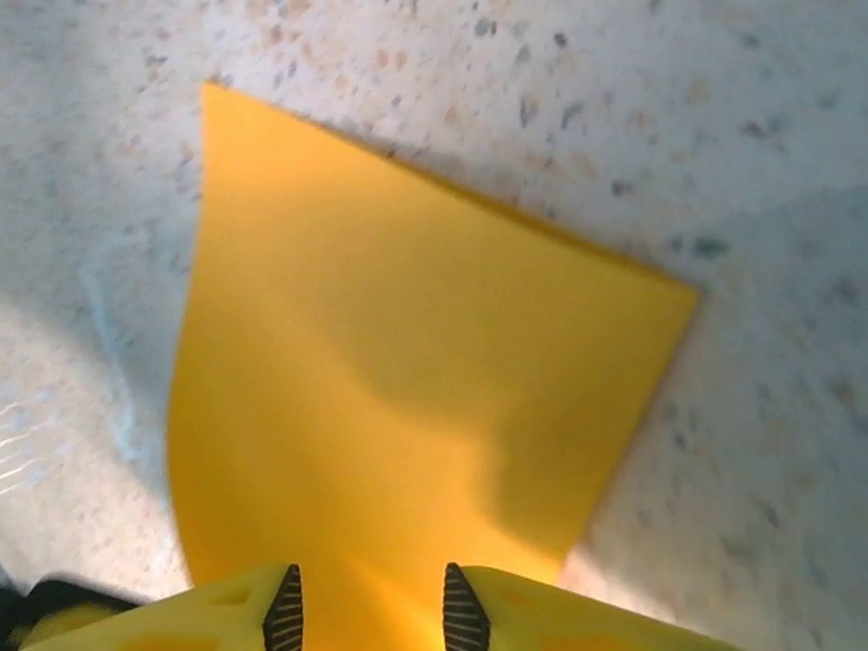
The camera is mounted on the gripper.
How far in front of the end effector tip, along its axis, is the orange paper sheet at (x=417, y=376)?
2.5 cm

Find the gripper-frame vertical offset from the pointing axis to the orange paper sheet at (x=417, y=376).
2.4 cm up

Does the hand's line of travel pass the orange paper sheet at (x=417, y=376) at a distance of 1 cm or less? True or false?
false

